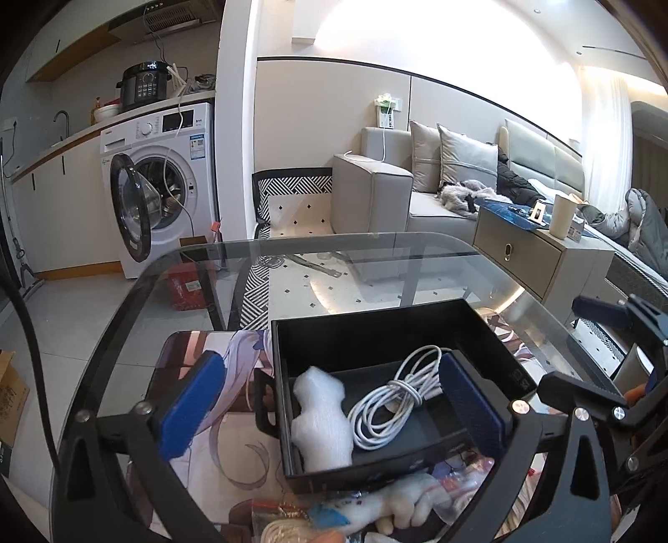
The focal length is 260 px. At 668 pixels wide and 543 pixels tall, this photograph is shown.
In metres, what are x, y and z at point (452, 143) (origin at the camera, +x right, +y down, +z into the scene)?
(0.692, -0.769, 1.210)

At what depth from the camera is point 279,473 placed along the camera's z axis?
14.7cm

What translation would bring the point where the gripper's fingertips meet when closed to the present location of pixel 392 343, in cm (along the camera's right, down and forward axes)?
(5.4, 2.4, 9.0)

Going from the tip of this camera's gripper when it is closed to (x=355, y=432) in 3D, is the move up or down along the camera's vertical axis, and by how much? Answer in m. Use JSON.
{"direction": "down", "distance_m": 0.082}

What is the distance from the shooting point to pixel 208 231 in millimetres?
1066

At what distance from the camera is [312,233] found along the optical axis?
170.7 cm

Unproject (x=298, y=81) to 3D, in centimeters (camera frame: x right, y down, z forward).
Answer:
(-21.1, -122.0, 124.3)

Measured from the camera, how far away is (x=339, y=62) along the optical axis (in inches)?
47.69

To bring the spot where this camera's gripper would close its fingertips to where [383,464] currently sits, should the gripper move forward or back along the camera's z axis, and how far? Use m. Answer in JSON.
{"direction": "back", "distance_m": 0.024}

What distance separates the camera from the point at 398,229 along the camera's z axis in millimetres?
1067

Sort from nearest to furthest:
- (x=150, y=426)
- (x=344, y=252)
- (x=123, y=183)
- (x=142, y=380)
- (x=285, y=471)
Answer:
(x=150, y=426), (x=285, y=471), (x=142, y=380), (x=344, y=252), (x=123, y=183)

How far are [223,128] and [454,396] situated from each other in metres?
1.188

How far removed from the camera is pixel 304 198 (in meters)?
1.657

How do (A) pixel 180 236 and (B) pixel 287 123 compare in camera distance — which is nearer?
(A) pixel 180 236

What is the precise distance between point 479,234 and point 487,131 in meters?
1.392

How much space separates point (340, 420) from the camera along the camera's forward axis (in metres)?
0.157

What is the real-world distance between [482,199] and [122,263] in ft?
5.735

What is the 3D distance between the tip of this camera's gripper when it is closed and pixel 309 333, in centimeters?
6.8

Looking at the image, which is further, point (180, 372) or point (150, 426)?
point (180, 372)

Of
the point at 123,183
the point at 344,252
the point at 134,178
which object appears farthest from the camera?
the point at 123,183

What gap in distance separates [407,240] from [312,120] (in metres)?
1.272

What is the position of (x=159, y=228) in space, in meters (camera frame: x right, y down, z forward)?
(-0.809, -0.231, 0.990)

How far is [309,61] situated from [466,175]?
1.197 metres

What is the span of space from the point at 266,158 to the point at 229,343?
151.3 centimetres

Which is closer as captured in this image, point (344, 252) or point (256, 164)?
point (344, 252)

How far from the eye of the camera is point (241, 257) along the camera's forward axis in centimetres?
44.5

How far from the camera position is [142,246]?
783 millimetres
